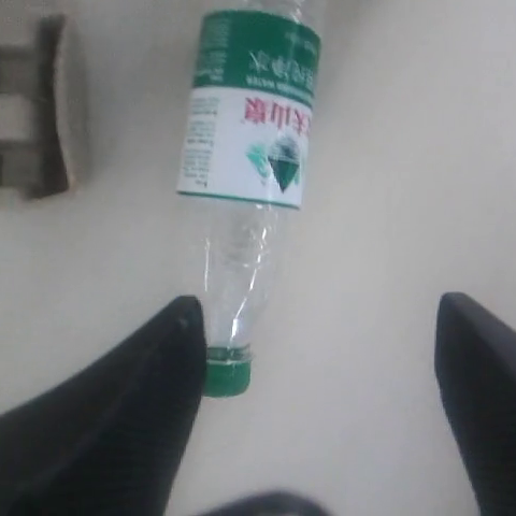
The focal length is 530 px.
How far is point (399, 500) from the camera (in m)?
0.327
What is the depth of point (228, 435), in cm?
31.4
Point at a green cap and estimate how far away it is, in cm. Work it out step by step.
Location: (227, 376)
Edge pixels: (227, 361), (227, 397)
Span in pixels = 397 - 361 = 36 px
Physical span ~ 1.8 cm
Distance = focal length * physical span / span in pixels = 530 * 1.8 / 36 = 26.5 cm
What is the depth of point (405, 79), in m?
0.328
